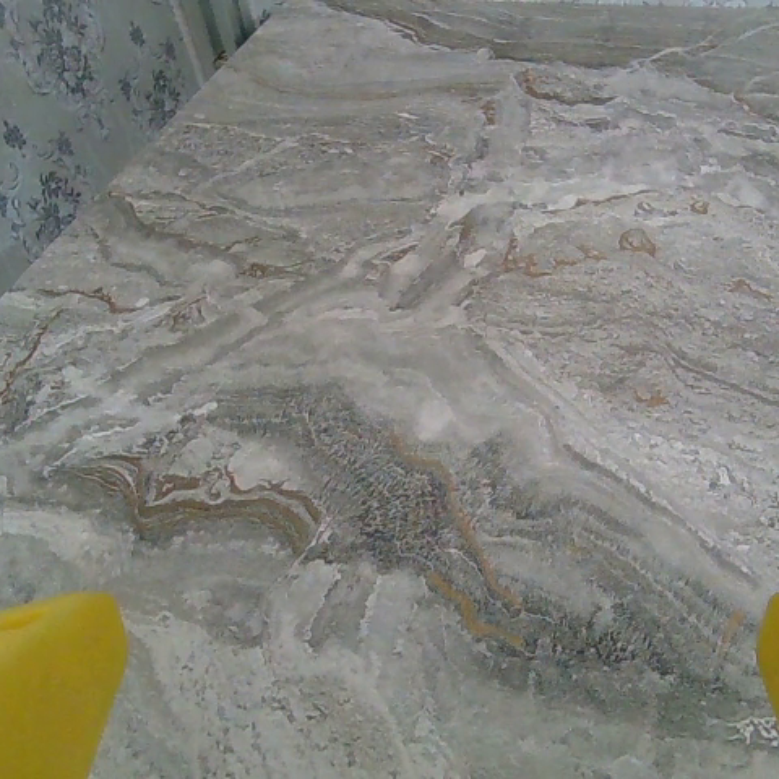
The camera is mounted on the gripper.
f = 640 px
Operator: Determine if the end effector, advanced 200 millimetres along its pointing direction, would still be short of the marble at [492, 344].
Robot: No
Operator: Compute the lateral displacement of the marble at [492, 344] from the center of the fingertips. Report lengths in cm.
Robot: right: 1.8
